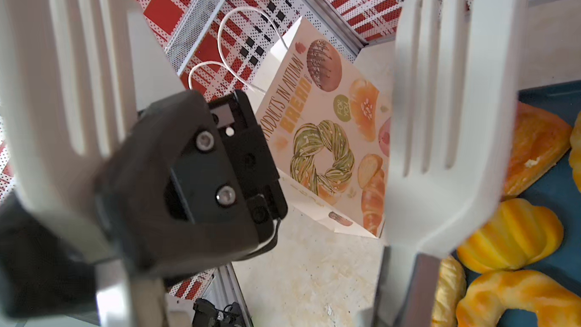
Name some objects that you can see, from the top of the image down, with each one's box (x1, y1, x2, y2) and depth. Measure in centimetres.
1. paper bakery bag: [256, 19, 390, 237]; 40.9 cm
2. golden bread roll: [503, 102, 572, 198]; 30.5 cm
3. golden bread roll: [457, 199, 564, 273]; 27.0 cm

